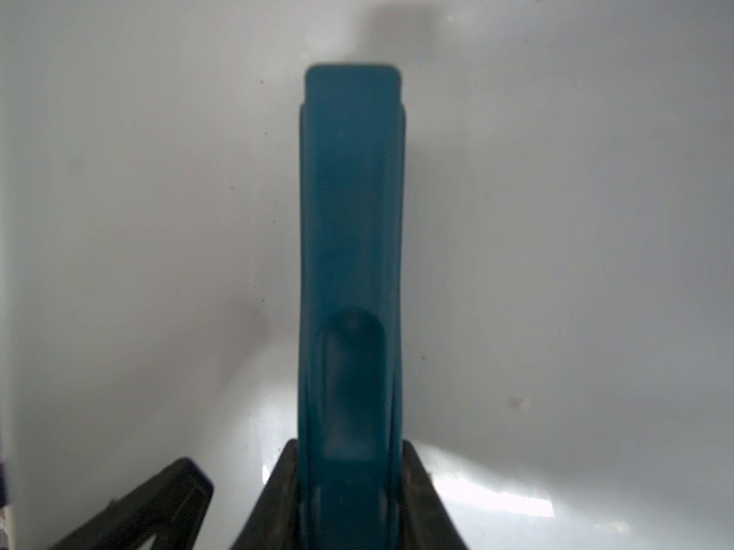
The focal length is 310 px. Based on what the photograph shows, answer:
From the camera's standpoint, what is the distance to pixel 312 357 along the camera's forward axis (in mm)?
69

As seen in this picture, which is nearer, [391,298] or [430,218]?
[391,298]

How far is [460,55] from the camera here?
87 millimetres

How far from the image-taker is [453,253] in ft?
0.310

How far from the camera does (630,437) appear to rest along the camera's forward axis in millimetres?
86

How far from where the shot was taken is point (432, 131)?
0.092m

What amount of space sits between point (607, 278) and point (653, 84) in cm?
4.3

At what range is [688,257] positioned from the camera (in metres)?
0.077

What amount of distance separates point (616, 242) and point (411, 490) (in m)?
0.075

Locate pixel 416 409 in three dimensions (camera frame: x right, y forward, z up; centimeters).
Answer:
(1.6, 10.5, -4.2)

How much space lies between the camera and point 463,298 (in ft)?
0.313

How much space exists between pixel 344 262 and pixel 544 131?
2.46 inches

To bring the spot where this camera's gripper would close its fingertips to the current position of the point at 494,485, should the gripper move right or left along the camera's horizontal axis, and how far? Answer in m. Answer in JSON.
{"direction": "right", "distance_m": 0.046}

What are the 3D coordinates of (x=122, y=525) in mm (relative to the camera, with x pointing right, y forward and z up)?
(-58, 69, -56)

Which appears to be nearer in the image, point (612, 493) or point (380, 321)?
point (380, 321)

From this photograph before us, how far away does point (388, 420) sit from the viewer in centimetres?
7.2

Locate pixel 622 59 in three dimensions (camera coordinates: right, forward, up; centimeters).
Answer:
(6.0, 7.7, 4.7)

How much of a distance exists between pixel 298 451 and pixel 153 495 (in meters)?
0.037

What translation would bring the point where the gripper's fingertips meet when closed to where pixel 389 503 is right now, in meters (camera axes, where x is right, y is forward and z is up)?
(0.011, -0.022, 0.001)

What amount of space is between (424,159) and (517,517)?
4.16 inches

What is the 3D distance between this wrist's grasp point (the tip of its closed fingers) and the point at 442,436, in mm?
31

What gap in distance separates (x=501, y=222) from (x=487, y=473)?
72mm

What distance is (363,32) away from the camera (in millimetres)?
93
